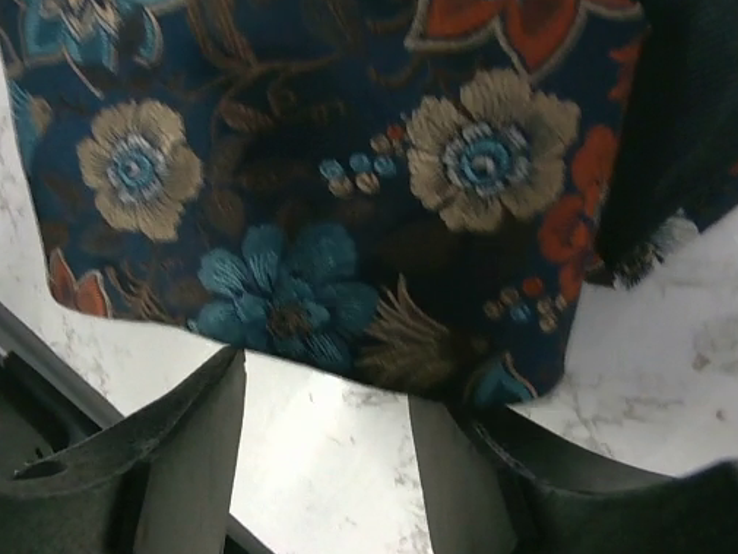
From the camera's viewpoint, is the point at (569, 303) closer in than the point at (294, 380)? yes
what is distance of the point at (24, 28) to the camera
(in inches) 3.7
Which of these is closer to the viewer: the point at (284, 377) or the point at (288, 143)? point at (288, 143)
How far into the scene is the point at (664, 2), counting from the camera (inches)? 3.7
In this picture, how far from the camera is the point at (447, 538) (inches)? 4.0
Say how far the point at (294, 380) is from the point at (288, 143). (in inches) 4.2
Find the real distance, not the image one, between the point at (284, 377) and the point at (664, 2). (in inches) 5.4
